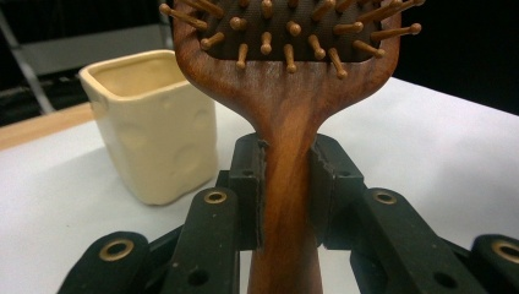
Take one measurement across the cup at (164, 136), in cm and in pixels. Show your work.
Actual size ≈ 13.0 cm
Endpoints: (132, 56), (186, 191)
Size in pixels = √((186 − 132)² + (191 − 56)²) = 145 px
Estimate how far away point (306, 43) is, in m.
0.083
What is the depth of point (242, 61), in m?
0.079
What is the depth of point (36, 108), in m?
1.505
